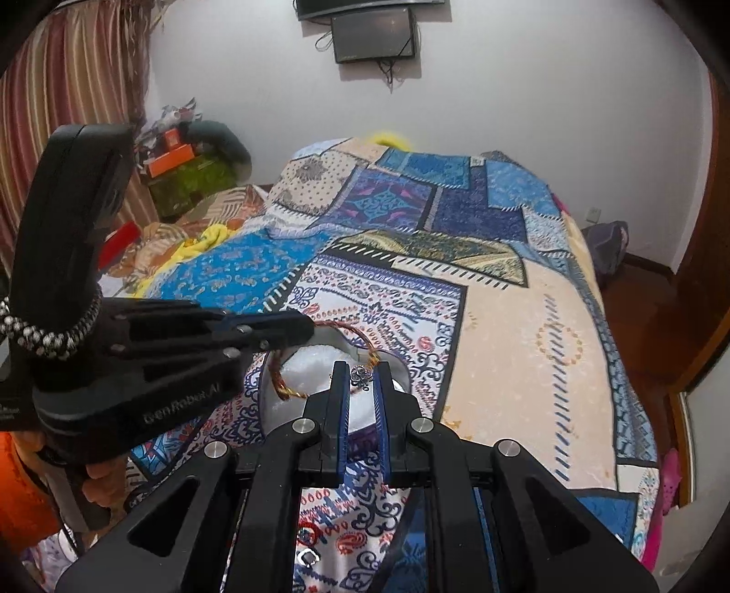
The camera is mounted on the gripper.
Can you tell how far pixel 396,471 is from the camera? 6.0 cm.
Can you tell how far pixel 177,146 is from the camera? 115.4 cm.
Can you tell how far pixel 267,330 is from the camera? 13.8 cm.
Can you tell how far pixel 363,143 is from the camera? 76.6 cm.
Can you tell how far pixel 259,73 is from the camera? 115.5 cm.
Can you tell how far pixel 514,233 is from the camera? 48.5 cm.
